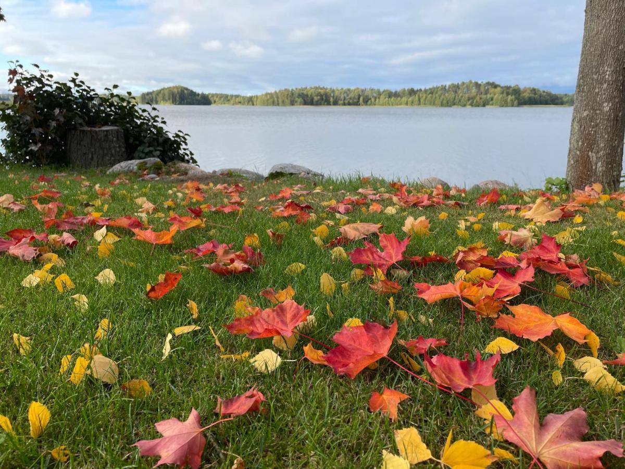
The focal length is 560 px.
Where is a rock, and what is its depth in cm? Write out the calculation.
Location: (291, 171)
Edges: (269, 169), (322, 174)
Apparent span = √((322 - 269)² + (174 - 169)²) = 53 px
Real span ≈ 42.0 cm
Depth = focal length · real span / apparent span = 560 · 42.0 / 53 = 443.8 cm
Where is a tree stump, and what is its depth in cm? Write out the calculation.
Location: (96, 147)
Edges: (66, 149), (125, 144)
Apparent span = √((125 - 66)² + (149 - 144)²) = 59 px
Real span ≈ 48.1 cm
Depth = focal length · real span / apparent span = 560 · 48.1 / 59 = 456.5 cm
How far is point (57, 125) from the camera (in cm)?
447.4
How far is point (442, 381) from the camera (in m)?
1.551
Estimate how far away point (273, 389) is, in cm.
157.2
